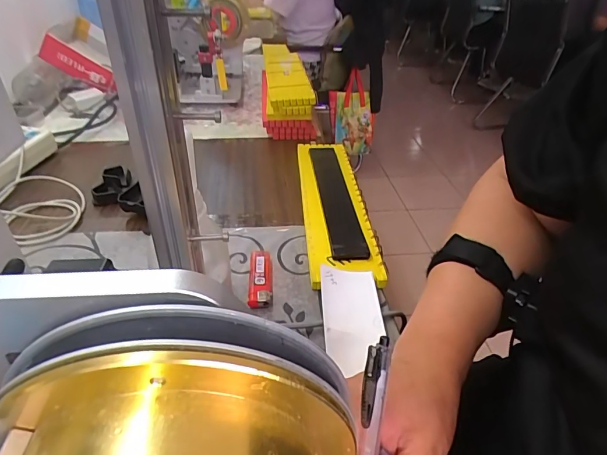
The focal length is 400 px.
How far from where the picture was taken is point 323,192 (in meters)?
0.563

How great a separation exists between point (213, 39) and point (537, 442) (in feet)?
2.752

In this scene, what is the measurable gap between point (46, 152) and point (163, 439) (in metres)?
0.703

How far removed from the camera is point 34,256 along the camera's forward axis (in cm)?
45.9

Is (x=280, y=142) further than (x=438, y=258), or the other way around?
(x=280, y=142)

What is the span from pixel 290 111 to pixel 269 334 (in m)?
0.637

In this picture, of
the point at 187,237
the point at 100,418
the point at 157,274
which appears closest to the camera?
the point at 100,418

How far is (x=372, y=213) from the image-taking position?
1.676m

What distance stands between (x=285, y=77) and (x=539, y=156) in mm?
608

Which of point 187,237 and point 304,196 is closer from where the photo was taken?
point 187,237

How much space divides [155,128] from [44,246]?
1.181 feet

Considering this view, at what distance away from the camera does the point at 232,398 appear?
0.114 meters

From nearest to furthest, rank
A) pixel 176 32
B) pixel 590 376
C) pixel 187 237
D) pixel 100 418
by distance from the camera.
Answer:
pixel 100 418
pixel 590 376
pixel 187 237
pixel 176 32

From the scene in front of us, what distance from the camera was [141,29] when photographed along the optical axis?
0.570ft

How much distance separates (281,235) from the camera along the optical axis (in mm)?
496

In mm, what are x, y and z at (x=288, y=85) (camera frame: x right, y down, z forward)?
(-29, -273, 773)

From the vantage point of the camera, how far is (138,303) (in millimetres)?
119

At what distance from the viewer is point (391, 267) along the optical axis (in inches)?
58.61

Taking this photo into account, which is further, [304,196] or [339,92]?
[339,92]

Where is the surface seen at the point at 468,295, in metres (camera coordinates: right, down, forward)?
(0.133, 0.055, 0.324)

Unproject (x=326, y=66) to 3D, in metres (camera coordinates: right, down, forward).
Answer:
(0.098, -0.689, 1.714)

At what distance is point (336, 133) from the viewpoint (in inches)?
69.26

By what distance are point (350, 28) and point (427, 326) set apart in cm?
190.8
